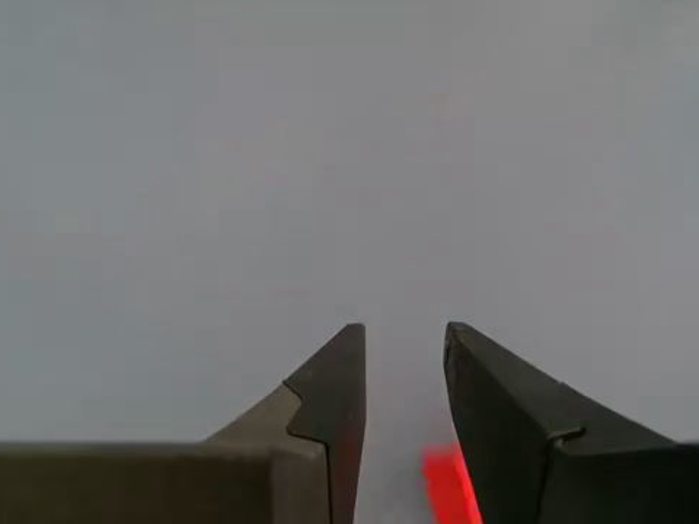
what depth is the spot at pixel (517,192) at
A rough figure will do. Roughly 0.22 meters from the viewpoint.
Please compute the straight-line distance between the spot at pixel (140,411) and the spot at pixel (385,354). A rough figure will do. The distance is about 0.08 meters.
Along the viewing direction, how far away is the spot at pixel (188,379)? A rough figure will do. Maybe 0.16 meters.
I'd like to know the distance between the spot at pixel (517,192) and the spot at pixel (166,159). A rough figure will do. Approximately 0.15 meters.
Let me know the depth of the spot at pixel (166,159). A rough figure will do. The depth is 0.18 meters.
